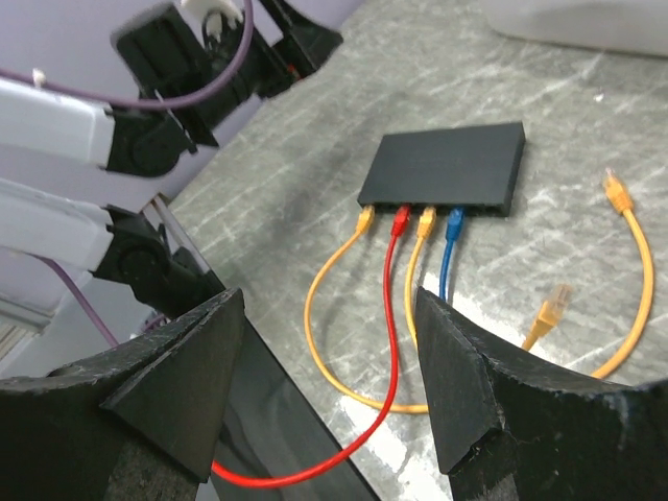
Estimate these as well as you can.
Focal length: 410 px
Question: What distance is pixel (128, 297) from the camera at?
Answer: 639 millimeters.

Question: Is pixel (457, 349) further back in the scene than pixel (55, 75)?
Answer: No.

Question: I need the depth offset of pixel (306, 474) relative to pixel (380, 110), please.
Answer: -266 millimeters.

